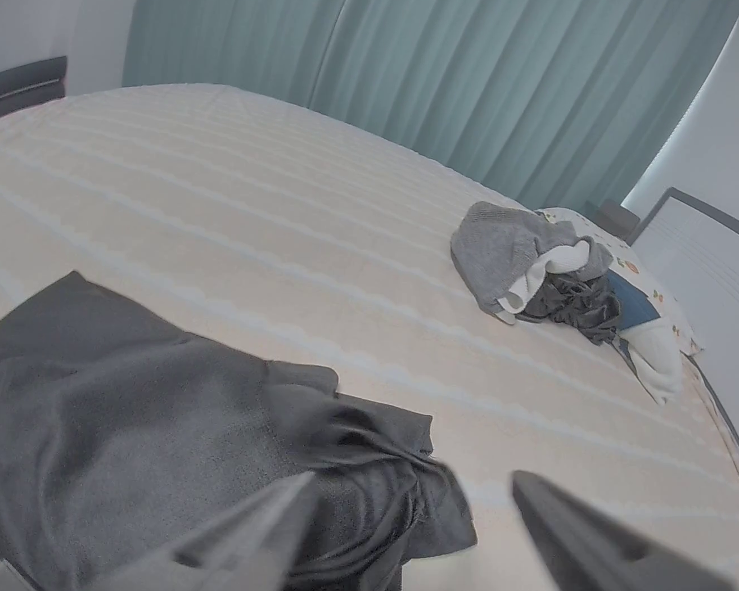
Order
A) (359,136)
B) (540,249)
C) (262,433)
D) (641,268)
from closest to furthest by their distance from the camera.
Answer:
(262,433)
(540,249)
(641,268)
(359,136)

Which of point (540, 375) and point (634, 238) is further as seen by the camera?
point (634, 238)

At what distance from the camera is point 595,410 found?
0.25 metres

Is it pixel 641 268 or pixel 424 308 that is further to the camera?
pixel 641 268

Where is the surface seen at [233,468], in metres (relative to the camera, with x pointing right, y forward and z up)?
(-0.065, 0.115, -0.076)

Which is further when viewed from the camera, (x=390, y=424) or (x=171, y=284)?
(x=171, y=284)

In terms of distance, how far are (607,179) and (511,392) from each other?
160.2 cm

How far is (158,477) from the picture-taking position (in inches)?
4.06

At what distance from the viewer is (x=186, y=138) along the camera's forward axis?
18.34 inches

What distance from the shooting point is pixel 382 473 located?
14.0cm

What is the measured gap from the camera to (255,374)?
15.8cm

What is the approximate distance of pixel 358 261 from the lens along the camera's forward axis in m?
0.32

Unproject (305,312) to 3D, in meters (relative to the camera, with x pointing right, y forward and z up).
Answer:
(-0.052, 0.233, -0.013)

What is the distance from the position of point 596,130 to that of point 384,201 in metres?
1.37

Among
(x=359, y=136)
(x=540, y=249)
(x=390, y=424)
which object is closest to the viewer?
(x=390, y=424)

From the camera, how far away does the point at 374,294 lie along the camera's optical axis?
28.2cm

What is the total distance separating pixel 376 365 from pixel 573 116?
1.58 metres

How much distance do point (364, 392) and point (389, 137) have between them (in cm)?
150.9

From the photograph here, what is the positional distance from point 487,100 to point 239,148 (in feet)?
4.05

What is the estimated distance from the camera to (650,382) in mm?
325

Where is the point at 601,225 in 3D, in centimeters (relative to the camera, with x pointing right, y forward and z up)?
(112.5, 116.2, 38.3)

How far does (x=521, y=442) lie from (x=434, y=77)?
1545mm

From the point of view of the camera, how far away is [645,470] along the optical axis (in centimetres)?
19.9
